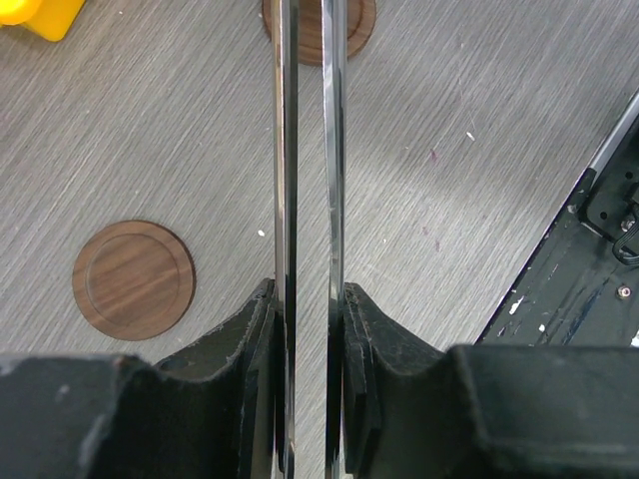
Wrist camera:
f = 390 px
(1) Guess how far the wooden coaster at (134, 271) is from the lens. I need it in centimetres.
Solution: 29.1 cm
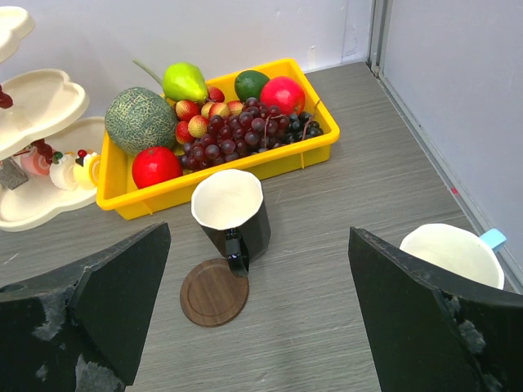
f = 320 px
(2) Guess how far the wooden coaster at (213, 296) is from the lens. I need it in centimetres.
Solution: 40.1 cm
